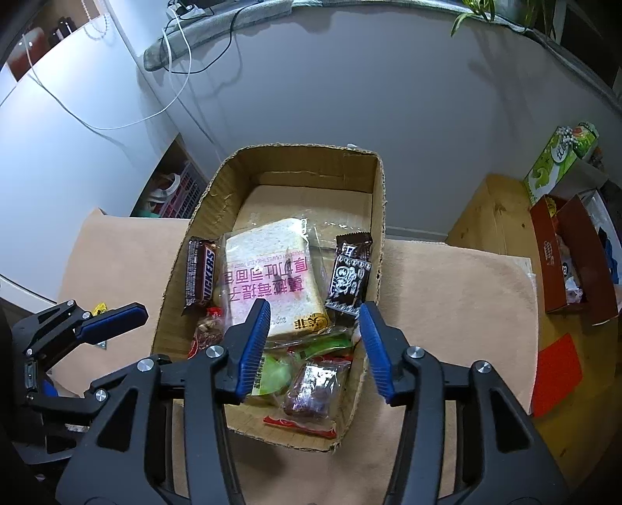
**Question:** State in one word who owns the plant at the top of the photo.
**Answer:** Unknown

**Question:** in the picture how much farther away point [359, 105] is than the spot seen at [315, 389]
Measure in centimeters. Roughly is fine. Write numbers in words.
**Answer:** Thirty-two centimetres.

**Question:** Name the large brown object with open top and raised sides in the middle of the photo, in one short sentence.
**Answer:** It is an open cardboard box.

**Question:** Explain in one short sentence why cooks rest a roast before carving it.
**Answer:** Resting lets the juices settle back into the meat so fewer run out when it is cut.

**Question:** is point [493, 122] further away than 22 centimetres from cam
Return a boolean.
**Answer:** True

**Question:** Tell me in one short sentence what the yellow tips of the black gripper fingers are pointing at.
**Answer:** The tips of the black gripper fingers are blue, not yellow, and they point toward the snacks.

